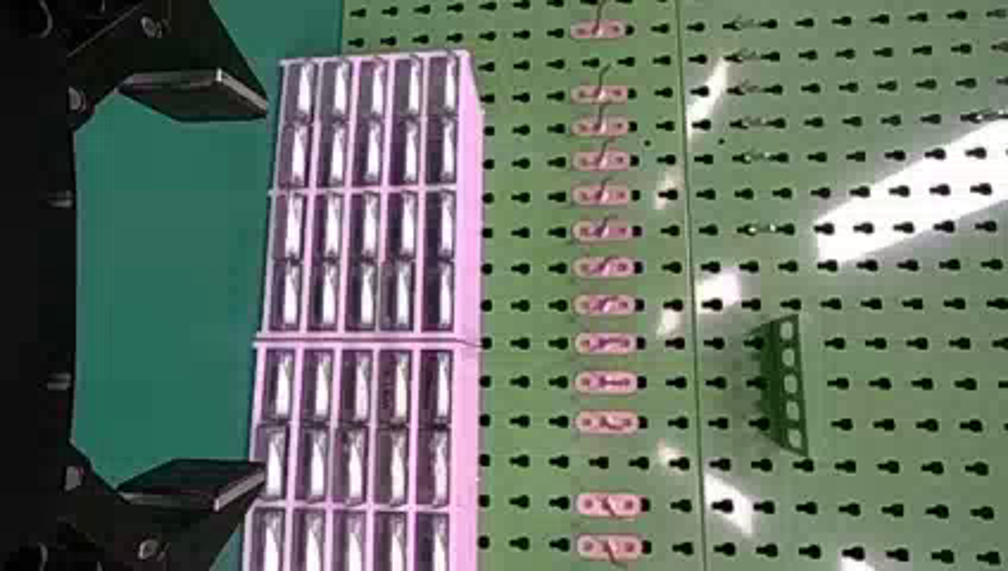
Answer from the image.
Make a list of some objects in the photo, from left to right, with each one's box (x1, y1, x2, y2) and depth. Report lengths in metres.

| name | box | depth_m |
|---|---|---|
| green metal pegboard | [345, 0, 1008, 571] | 0.674 |
| pink pegboard hook | [571, 0, 628, 40] | 0.737 |
| pink pegboard hook | [571, 64, 630, 105] | 0.719 |
| pink pegboard hook | [573, 178, 630, 207] | 0.695 |
| pink pegboard hook | [573, 217, 635, 243] | 0.689 |
| pink pegboard hook | [573, 138, 630, 171] | 0.704 |
| pink pegboard hook | [573, 105, 630, 136] | 0.713 |
| pink pegboard hook | [575, 371, 637, 395] | 0.654 |
| pink pegboard hook | [575, 412, 640, 435] | 0.647 |
| pink pegboard hook | [575, 333, 637, 354] | 0.664 |
| pink pegboard hook | [575, 257, 635, 278] | 0.682 |
| pink pegboard hook | [575, 295, 635, 316] | 0.672 |
| pink pegboard hook | [578, 492, 642, 519] | 0.628 |
| green pegboard holder | [756, 314, 825, 457] | 0.604 |

